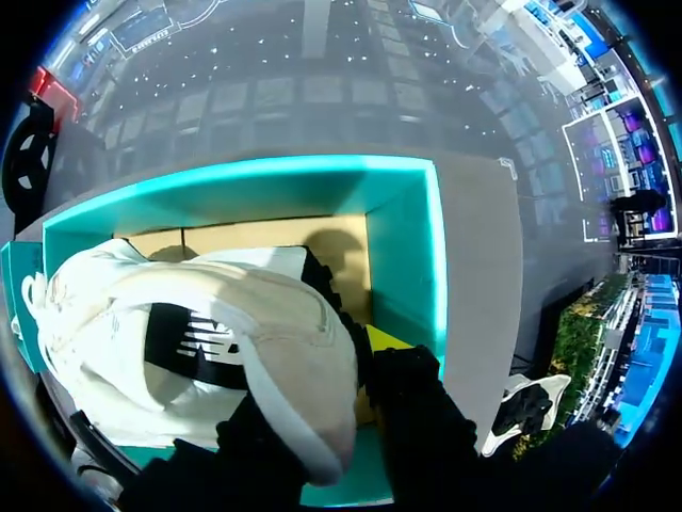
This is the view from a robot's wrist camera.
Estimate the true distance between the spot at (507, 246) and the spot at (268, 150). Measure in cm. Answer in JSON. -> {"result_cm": 36.9}
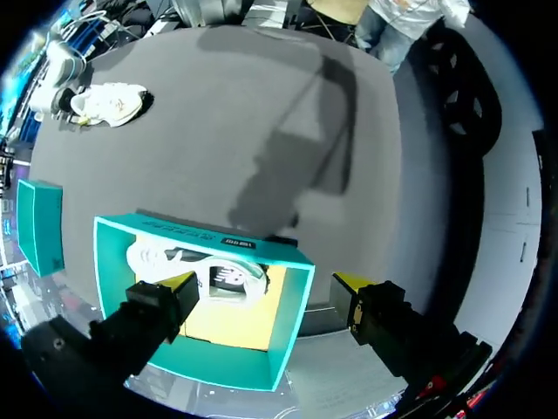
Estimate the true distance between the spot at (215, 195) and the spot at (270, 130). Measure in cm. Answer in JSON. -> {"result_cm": 17.9}
